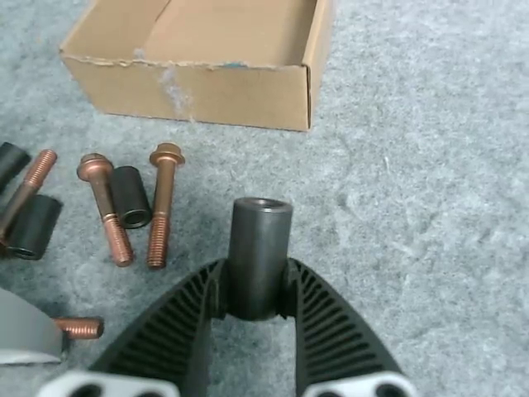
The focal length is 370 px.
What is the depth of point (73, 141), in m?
0.254
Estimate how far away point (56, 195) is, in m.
0.232
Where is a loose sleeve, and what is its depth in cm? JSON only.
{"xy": [131, 195], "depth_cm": 20.9}
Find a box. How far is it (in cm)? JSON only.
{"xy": [206, 92], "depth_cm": 21.7}
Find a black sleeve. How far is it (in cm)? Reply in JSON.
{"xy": [259, 248], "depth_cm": 11.7}
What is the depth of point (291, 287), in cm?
11.5
